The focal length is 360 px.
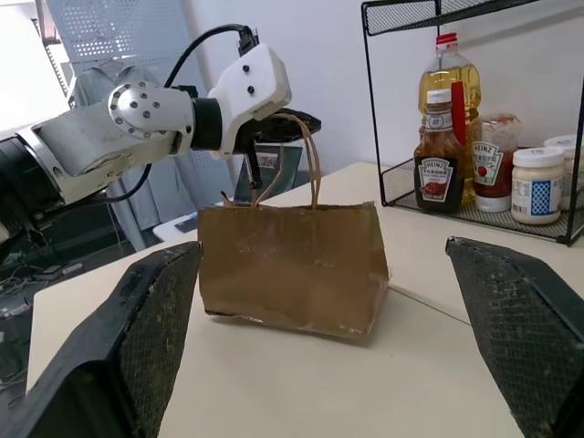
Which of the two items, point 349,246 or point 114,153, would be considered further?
point 349,246

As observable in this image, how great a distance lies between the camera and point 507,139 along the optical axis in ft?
1.653

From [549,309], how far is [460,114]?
1.802 ft

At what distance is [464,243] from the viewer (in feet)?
0.312

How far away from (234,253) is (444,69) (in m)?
0.436

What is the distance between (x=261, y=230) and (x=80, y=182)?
16.7 cm

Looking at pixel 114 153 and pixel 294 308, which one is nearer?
pixel 114 153

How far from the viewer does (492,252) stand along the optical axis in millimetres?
82

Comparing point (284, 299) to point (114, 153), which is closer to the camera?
point (114, 153)

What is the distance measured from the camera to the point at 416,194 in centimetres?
60.1

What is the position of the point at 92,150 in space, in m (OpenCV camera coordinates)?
(-0.143, -0.050, 0.260)

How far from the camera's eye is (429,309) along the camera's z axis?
0.381 meters

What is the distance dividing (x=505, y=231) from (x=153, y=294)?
0.541 meters

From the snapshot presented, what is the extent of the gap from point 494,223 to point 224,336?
413 mm

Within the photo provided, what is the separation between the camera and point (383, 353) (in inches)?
13.28

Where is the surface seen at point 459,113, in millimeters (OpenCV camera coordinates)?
(257, -159, 537)

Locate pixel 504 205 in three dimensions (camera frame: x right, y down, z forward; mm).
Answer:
(331, -20, 547)

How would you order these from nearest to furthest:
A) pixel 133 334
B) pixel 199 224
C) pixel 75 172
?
pixel 133 334 → pixel 75 172 → pixel 199 224

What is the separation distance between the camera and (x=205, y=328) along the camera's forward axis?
1.407 ft

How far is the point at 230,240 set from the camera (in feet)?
1.264

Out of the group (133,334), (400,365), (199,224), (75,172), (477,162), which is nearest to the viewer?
(133,334)

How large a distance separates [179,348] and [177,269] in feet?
0.060

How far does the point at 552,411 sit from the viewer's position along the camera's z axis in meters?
0.062
